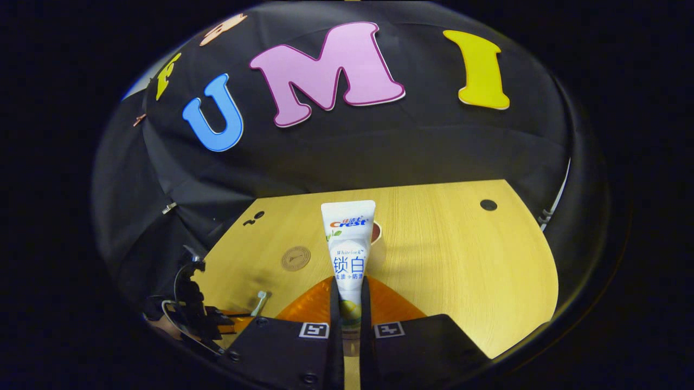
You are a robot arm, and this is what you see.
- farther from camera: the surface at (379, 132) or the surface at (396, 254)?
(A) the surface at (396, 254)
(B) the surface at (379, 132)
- B
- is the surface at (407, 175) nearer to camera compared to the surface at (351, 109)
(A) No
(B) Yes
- A
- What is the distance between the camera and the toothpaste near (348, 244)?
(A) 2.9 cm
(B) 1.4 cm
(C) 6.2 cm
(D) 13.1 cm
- D
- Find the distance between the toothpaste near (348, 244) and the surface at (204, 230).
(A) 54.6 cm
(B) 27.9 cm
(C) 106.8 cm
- C
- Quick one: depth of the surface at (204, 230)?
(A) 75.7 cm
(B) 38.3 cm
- A
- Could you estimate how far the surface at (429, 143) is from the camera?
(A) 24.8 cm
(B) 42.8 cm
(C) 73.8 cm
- B
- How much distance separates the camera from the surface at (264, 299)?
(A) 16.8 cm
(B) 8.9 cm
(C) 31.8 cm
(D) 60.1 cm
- C
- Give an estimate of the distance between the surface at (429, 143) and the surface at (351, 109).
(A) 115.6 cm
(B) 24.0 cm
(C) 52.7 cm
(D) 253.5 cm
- B
